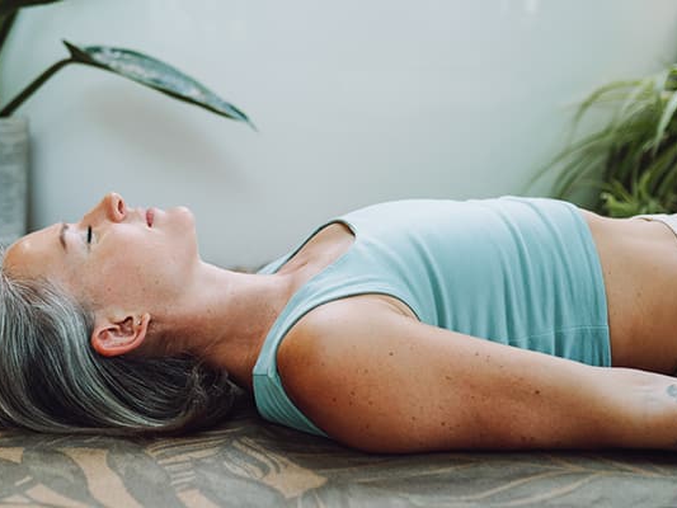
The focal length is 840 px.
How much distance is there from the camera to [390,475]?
2.91ft

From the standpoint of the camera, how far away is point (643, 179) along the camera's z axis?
1852 mm

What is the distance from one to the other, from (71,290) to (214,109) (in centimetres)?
83

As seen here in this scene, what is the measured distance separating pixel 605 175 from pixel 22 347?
1.52 m

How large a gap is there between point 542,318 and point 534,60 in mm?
1055

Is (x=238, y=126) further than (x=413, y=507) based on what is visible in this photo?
Yes

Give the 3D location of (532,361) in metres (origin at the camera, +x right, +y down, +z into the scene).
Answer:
(0.20, 0.11, 0.88)

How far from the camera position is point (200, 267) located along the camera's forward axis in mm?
1093

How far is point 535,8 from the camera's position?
6.39 ft

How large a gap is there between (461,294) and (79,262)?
1.58 feet

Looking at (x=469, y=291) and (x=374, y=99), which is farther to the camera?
(x=374, y=99)

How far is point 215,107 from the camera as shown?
5.84ft

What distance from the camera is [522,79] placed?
78.1 inches

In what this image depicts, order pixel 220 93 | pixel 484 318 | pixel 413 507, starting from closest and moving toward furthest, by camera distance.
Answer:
pixel 413 507, pixel 484 318, pixel 220 93

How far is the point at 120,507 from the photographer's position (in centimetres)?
84

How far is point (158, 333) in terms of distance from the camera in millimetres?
1051

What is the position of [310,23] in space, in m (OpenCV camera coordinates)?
(-0.06, -0.52, 1.91)

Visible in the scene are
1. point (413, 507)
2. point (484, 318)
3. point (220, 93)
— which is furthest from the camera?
point (220, 93)

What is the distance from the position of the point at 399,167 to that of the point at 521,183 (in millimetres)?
303

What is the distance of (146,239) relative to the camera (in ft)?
3.48

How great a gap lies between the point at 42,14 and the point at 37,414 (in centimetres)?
122

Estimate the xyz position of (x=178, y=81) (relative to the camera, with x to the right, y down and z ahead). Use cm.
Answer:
(-34, -36, 178)
